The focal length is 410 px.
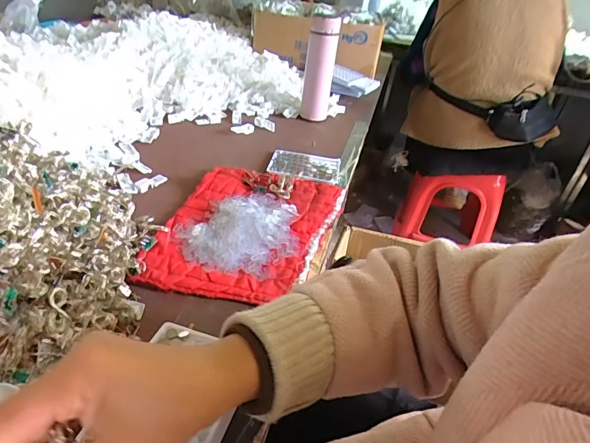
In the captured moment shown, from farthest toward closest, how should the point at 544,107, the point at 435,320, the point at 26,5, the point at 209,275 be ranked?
the point at 544,107 → the point at 26,5 → the point at 209,275 → the point at 435,320

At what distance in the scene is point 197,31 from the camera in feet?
3.77

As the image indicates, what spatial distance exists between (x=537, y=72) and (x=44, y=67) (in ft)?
4.25

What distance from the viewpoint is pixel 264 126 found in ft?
2.96

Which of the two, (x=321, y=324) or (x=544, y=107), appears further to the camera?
(x=544, y=107)

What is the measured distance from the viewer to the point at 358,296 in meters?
0.30

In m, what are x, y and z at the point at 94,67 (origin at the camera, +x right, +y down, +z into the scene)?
(-0.427, -0.329, 0.863)

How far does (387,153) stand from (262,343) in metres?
2.16

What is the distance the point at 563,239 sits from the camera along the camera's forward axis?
0.900 ft

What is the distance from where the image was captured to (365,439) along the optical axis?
1.356ft

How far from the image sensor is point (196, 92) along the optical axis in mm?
944

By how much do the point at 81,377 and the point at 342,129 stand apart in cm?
90.8

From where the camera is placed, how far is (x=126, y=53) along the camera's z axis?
94.6 centimetres

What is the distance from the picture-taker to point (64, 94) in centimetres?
73.8

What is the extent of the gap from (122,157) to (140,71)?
34.1 cm

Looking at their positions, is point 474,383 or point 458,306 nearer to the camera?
point 474,383

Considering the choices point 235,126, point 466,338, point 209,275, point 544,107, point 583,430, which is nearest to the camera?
point 583,430

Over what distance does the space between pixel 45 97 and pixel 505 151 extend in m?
1.37

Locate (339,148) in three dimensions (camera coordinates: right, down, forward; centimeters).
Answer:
(11.1, -18.4, 101.5)

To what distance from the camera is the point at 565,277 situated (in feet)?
0.69

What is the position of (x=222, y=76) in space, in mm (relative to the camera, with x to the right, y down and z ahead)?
(-177, -352, 984)

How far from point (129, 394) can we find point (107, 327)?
0.21 meters
